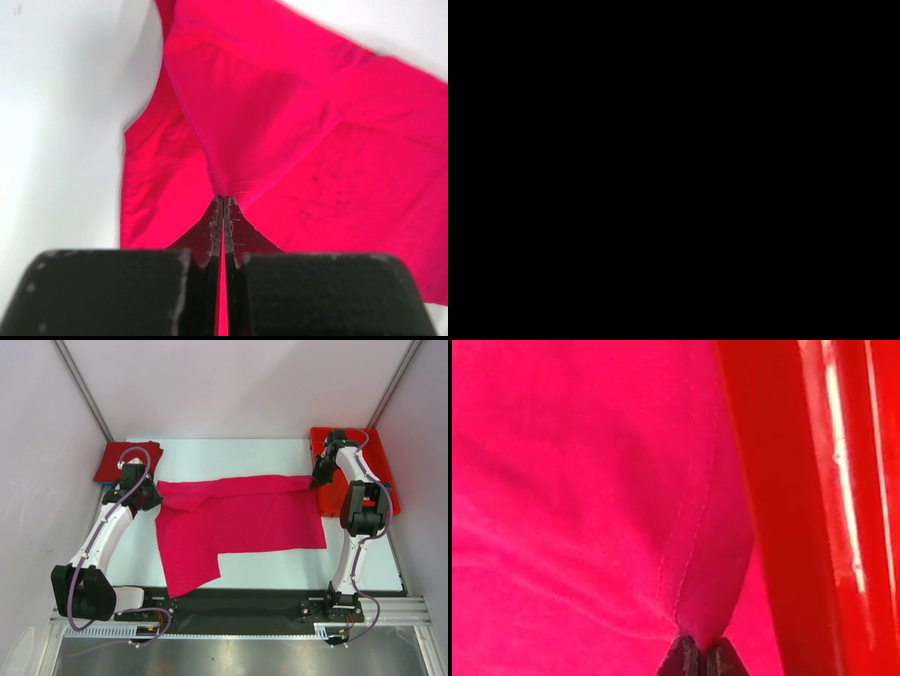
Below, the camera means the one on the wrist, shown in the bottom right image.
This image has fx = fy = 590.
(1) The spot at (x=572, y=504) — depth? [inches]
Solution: Depth: 9.2 inches.
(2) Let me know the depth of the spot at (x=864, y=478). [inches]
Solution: Around 6.8 inches.
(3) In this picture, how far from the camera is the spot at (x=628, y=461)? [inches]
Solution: I'd say 8.8 inches.
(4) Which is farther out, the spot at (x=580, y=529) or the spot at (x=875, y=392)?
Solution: The spot at (x=580, y=529), I'd say.
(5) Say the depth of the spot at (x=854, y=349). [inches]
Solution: Maybe 6.4 inches.
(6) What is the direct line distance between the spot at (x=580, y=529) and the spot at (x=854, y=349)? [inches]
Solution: Best guess: 4.9 inches.
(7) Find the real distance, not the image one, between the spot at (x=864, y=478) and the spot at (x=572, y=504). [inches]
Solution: ~4.5 inches
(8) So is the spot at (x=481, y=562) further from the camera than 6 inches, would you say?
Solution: Yep
